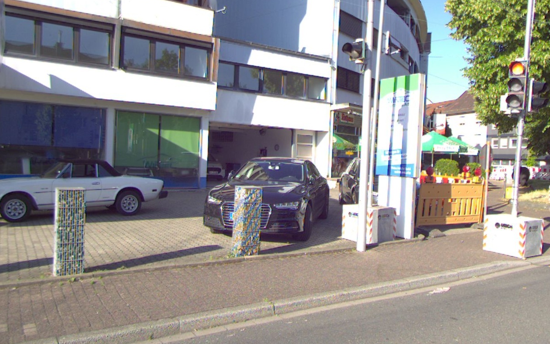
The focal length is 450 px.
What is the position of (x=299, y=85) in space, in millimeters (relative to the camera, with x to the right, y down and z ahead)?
(1231, -4232, 22730)

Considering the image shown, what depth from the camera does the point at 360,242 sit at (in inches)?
289

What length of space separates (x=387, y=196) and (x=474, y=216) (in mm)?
3137

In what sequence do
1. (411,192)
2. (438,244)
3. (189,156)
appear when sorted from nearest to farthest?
(438,244)
(411,192)
(189,156)

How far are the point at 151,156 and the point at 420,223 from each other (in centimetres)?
1106

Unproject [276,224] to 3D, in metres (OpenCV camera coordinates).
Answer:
(0.02, 0.85, 7.58)

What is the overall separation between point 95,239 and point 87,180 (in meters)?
3.19

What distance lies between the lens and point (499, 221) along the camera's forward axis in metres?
7.79

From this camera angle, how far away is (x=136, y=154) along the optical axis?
1701 cm

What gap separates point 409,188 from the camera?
8.52m

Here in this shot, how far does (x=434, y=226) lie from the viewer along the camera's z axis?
10.2m

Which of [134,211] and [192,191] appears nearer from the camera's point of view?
[134,211]

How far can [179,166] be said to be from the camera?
18.1 meters

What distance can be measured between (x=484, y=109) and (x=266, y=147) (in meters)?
11.2

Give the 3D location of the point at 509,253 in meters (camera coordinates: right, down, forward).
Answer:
(4.00, 1.34, 7.66)

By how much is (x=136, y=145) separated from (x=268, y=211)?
35.9 feet

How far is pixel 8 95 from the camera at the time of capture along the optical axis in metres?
14.7

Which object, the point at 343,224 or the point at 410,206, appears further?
the point at 410,206

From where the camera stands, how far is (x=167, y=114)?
17.6m

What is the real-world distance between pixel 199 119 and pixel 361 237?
1167cm

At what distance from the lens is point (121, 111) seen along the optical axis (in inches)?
655

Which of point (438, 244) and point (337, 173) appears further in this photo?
point (337, 173)

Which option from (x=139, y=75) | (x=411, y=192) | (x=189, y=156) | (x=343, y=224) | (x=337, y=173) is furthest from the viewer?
(x=337, y=173)
